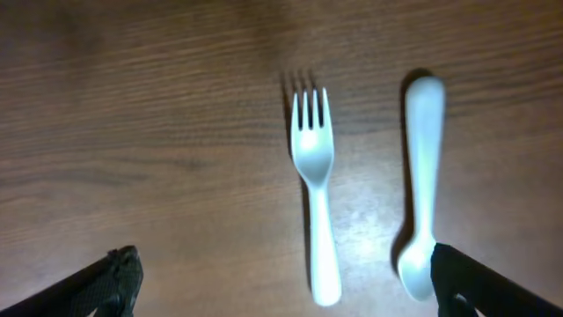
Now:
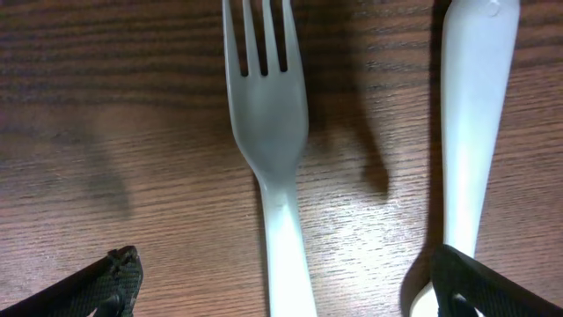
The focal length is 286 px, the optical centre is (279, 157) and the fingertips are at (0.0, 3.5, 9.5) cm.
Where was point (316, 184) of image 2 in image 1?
[337, 187]
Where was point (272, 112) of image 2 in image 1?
[315, 148]
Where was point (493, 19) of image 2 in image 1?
[429, 98]
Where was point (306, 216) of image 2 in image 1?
[332, 206]
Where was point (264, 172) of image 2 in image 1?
[311, 182]
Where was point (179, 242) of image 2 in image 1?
[255, 225]
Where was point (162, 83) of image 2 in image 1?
[252, 133]
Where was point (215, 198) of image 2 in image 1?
[279, 197]
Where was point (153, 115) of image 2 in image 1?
[245, 151]
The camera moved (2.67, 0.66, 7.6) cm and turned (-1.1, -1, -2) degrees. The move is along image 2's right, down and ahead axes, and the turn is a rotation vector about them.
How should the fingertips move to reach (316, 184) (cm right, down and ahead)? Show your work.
In image 1: (337, 187)
Lens distortion: small
Corrected for the turn = (337, 187) rotated by (1.1, 1, 2) degrees = (341, 184)
Parallax in x = 341 − 316 = 25 px
Pixels from centre = 341 − 279 = 62 px
Depth = (focal length × move right − pixels from centre × move ahead) / parallax = (286 × 2.67 − 62 × 7.6) / 25 = (763.62 − 471.2) / 25 = 292.42 / 25 = 11.7 cm
Right of the camera = (x − centre x) × depth / focal length = (316 − 279) × 11.7 / 286 = 1.5 cm
Down from the camera = (y − centre y) × depth / focal length = (184 − 157) × 11.7 / 286 = 1.1 cm
From the fingertips = (right, down, depth) − fingertips = (1.5, 1.1, 11.7) − (0.0, 3.5, 9.5) = (1.5, -2.4, 2.2) cm
Is that point where the fingertips would close? no
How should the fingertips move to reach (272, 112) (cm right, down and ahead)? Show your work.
In image 1: (315, 148)
Lens distortion: small
Corrected for the turn = (315, 148) rotated by (1.1, 1, 2) degrees = (320, 144)
Parallax in x = 320 − 272 = 48 px
Pixels from centre = 320 − 279 = 41 px
Depth = (focal length × move right − pixels from centre × move ahead) / parallax = (286 × 2.67 − 41 × 7.6) / 48 = (763.62 − 311.6) / 48 = 452.02 / 48 = 9.4 cm
Right of the camera = (x − centre x) × depth / focal length = (272 − 279) × 9.4 / 286 = -0.2 cm
Down from the camera = (y − centre y) × depth / focal length = (112 − 157) × 9.4 / 286 = -1.5 cm
From the fingertips = (right, down, depth) − fingertips = (-0.2, -1.5, 9.4) − (0.0, 3.5, 9.5) = (-0.2, -5.0, -0.1) cm
Is that point where the fingertips would close? no
